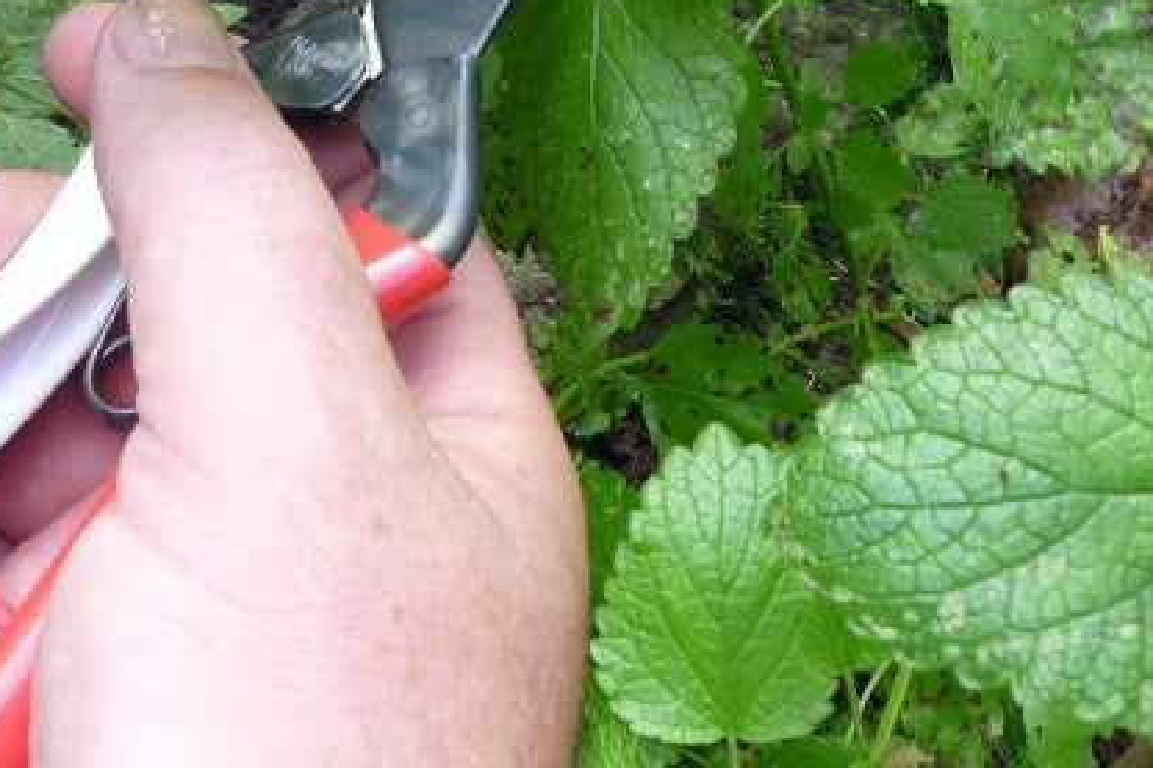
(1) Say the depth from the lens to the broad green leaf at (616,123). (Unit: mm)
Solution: 346 mm.
